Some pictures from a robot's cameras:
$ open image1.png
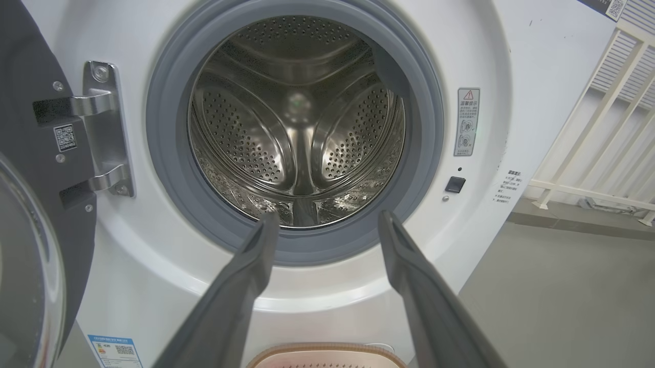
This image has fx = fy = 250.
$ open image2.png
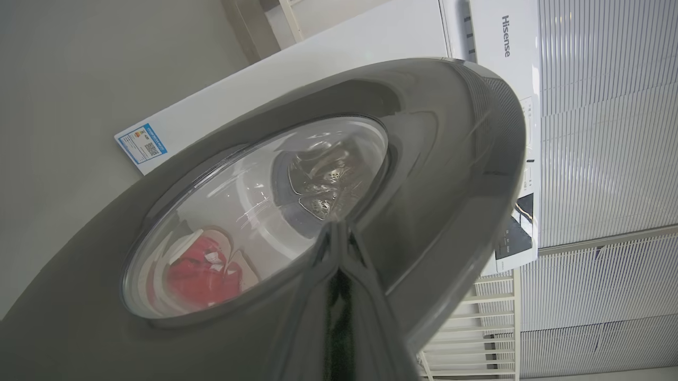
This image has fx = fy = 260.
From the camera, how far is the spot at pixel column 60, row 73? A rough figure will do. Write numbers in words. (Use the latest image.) Four hundred sixty-five millimetres.
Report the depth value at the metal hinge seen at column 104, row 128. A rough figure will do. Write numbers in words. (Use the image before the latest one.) Two hundred thirty-nine millimetres.
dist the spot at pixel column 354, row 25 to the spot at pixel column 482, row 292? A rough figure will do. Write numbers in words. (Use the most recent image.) One thousand nine hundred twenty-seven millimetres.
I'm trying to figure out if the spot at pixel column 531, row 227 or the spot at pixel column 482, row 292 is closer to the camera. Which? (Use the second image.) The spot at pixel column 531, row 227.
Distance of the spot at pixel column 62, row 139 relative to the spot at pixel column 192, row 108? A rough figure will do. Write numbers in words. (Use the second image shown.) Two hundred fifty-six millimetres.
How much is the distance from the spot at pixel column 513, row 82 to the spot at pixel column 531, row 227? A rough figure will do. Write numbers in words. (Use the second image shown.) Two hundred eighty-eight millimetres.
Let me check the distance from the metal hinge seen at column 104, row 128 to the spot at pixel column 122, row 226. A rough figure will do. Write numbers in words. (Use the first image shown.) One hundred thirty millimetres.
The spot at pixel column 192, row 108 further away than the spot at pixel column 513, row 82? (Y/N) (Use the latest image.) Y.
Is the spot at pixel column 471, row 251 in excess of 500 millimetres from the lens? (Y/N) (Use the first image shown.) N.
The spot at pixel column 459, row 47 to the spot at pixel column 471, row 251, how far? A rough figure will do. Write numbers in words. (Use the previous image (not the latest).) Two hundred sixty-nine millimetres.
